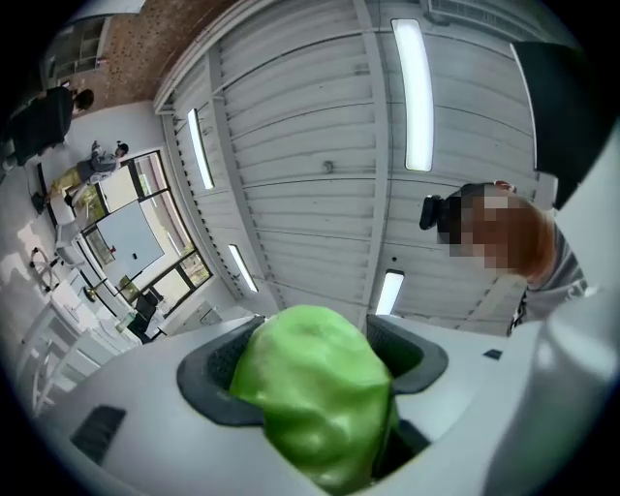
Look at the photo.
**As seen in the photo, which lies farther from the camera: pixel <211, 167> or pixel <385, 252>? Tell me briefly.**
Pixel <211, 167> lies farther out.

**Compute the depth of pixel <352, 255> in camera coordinates. Tell me briefly.**
Approximately 194 centimeters.

**Camera distance of pixel <357, 238>? Tell me briefly.**
Looks like 177 centimeters.

**i need the depth for pixel <380, 248>
Tell me briefly.**
Depth: 171 centimeters.

